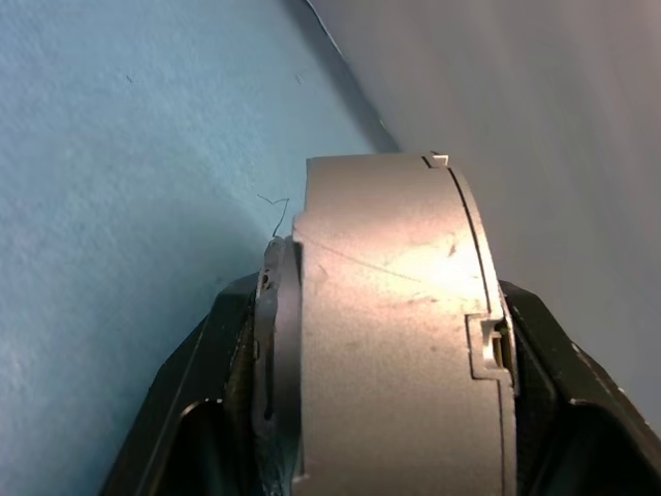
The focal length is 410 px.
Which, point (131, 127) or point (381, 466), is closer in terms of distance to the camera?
point (381, 466)

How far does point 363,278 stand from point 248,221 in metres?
0.089

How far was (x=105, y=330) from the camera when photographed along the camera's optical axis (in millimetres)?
84

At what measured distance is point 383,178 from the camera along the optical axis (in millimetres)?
82

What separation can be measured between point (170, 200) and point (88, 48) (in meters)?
0.052

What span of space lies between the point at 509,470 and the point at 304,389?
3.3cm

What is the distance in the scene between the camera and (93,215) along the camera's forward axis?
0.312 ft

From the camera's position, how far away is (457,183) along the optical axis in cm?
8.1

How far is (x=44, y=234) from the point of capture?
0.084 meters

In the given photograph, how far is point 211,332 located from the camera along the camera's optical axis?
7.2cm

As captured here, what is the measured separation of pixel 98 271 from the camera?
0.090 metres

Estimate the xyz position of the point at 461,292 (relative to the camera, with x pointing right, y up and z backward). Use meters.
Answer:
(0.021, -0.007, -0.066)

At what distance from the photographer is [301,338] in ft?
0.207

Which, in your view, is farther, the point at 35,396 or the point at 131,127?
the point at 131,127

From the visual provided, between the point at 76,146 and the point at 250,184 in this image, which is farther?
the point at 250,184

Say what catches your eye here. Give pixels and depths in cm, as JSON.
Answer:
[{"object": "housing", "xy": [403, 340], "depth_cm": 6.2}]

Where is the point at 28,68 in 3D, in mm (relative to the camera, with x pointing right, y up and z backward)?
(-74, 45, -99)
